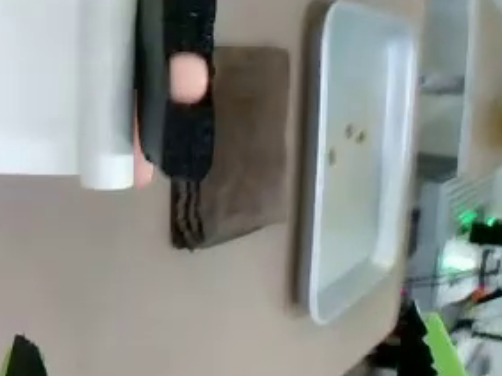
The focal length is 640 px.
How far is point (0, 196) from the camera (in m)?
0.355
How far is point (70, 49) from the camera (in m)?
0.298
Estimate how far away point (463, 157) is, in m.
1.906
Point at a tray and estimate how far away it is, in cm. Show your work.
Pixel: (365, 49)
Opposite edges: (345, 309), (367, 8)
Span in the image = √((367 - 345)² + (309 - 8)²) = 302 px
Actual span ≈ 36.5 cm
Depth = focal length × actual span / span in the image = 640 × 36.5 / 302 = 77.4 cm
